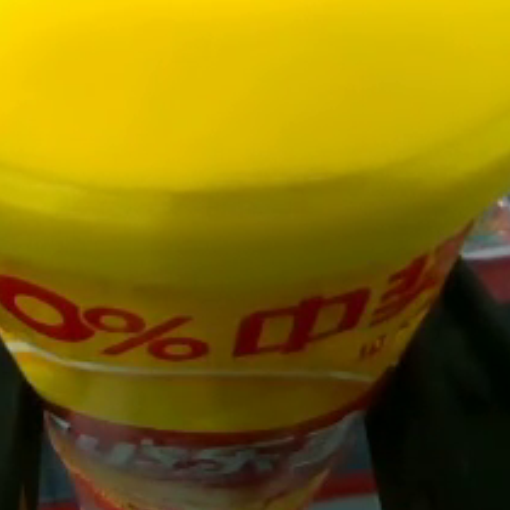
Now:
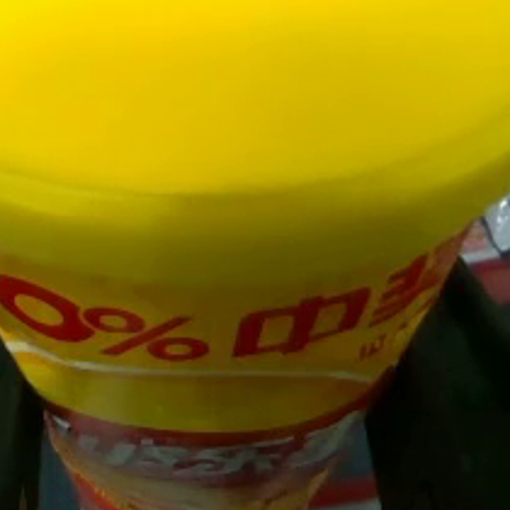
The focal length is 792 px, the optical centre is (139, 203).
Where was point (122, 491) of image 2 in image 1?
on the gripper
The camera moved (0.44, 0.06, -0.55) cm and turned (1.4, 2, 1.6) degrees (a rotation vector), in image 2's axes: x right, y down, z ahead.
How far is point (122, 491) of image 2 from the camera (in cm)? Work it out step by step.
Same point in image 1: it moves with the camera, so can't triangulate
Depth ~ 9.9 cm
